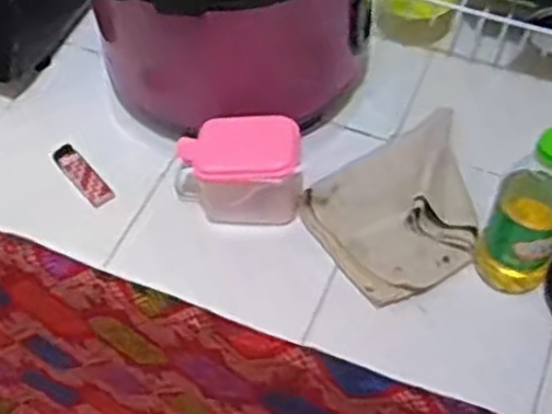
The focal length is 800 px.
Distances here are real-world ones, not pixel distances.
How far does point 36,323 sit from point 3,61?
0.282m

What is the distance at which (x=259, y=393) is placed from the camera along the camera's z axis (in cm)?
77.5

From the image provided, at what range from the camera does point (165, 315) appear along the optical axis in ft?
2.339

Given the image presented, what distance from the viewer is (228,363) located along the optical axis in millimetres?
724

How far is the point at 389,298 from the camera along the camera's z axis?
679 millimetres

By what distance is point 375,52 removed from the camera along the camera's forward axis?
2.790 ft

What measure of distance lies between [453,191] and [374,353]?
0.172 m

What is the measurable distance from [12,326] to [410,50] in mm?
552

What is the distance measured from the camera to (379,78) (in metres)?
0.856

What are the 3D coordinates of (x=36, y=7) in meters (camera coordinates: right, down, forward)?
(-0.258, -0.216, 0.868)

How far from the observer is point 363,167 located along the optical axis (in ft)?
2.457

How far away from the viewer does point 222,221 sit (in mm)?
750

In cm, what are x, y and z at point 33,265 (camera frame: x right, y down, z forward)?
(-22.8, 5.5, 75.6)

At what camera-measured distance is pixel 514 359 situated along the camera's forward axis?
673mm

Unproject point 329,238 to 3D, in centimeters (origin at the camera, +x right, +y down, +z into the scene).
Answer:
(4.9, 2.9, 72.6)
